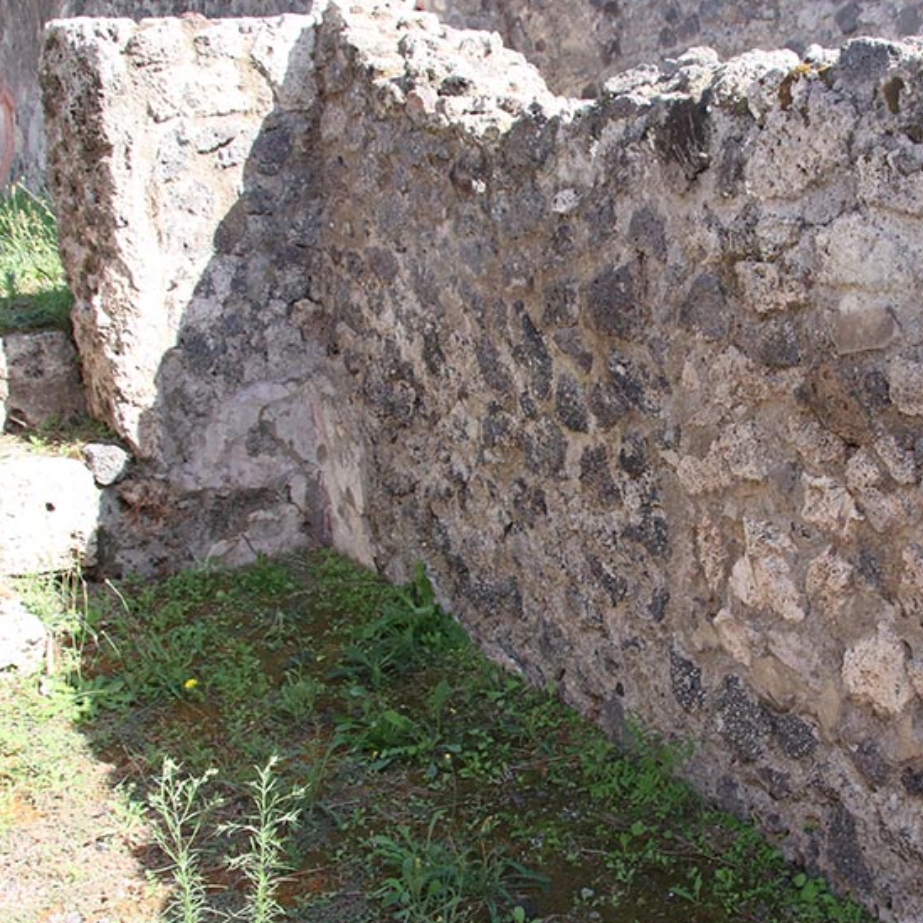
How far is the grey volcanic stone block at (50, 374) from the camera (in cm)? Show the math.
Edges: (47, 331), (46, 429)
Physical size ≈ 30.7 cm
Apparent size = √((47 - 46)² + (429 - 331)²) = 98 px
Focal length ≈ 1370 px
Distance = focal length × physical size / apparent size = 1370 × 30.7 / 98 = 429.2 cm
